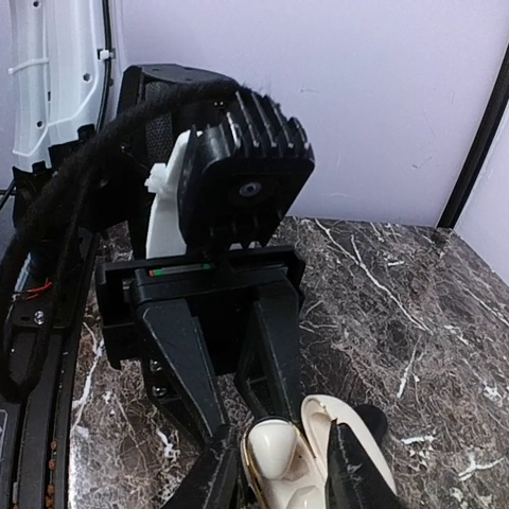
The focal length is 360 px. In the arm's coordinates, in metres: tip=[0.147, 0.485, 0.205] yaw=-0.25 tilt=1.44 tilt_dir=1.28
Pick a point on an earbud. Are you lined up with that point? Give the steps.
Earbud: at (271, 439)
Spot straight below the gripper: (270, 462)
Offset right in the image ≈ 0.000 m
Offset up in the image ≈ 0.007 m
Image right, in the arm's axes = (cos(yaw), sin(yaw)) = (cos(-0.25), sin(-0.25)) = (0.969, -0.247)
Image up, in the arm's axes = (-sin(yaw), cos(yaw)) = (0.247, 0.969)
Move = offset right × image right + offset up × image up = 0.000 × (0.969, -0.247) + 0.007 × (0.247, 0.969) = (0.002, 0.007) m
New position = tip + move = (0.147, 0.485) + (0.002, 0.007) = (0.149, 0.492) m
Length of the move = √(0.002² + 0.007²) = 0.007 m
Lined up (within 0.02 m)? 0.007 < 0.02, so yes
